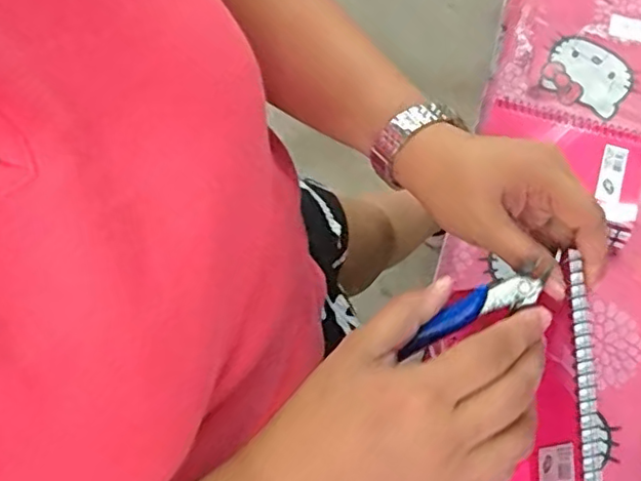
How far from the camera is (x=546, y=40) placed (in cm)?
53.6

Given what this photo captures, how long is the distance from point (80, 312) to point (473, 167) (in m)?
0.194

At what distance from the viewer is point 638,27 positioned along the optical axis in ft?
1.730

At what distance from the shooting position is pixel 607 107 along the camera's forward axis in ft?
1.659

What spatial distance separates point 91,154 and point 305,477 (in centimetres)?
15.0

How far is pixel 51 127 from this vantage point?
232 mm

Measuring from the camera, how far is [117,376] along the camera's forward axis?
0.797 feet

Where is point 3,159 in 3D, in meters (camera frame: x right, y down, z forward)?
(-0.094, -0.025, 0.227)

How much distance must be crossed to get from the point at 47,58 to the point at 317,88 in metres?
0.176

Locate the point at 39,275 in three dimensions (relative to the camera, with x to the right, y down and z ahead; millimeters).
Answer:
(-86, 11, 231)

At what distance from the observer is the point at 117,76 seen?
0.815 feet

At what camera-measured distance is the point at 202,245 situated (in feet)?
0.908

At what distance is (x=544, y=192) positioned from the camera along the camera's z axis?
30.2 centimetres

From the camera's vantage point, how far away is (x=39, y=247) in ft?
0.759

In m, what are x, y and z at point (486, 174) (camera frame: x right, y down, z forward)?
(0.089, -0.035, 0.319)
